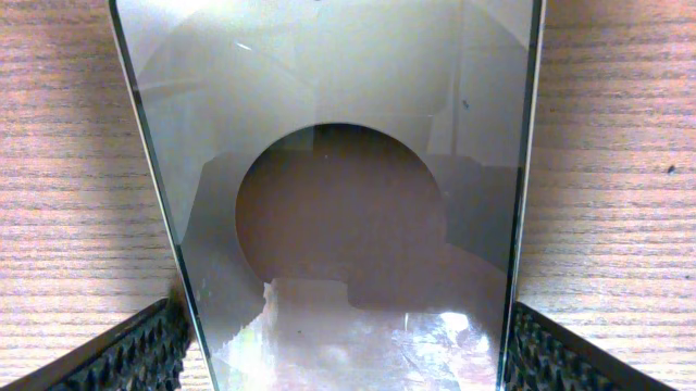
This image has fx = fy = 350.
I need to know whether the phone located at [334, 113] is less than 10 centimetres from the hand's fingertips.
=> Yes.
